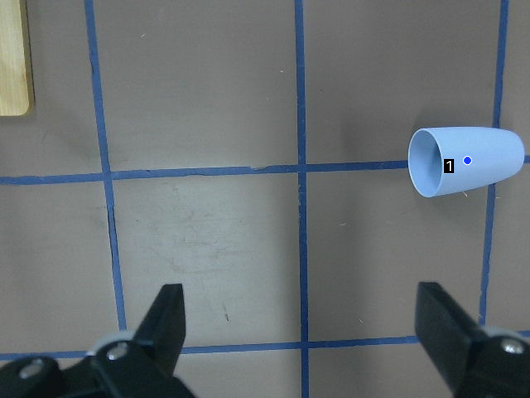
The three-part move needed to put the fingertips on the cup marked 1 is 19 centimetres right, 3 centimetres up and 26 centimetres forward.
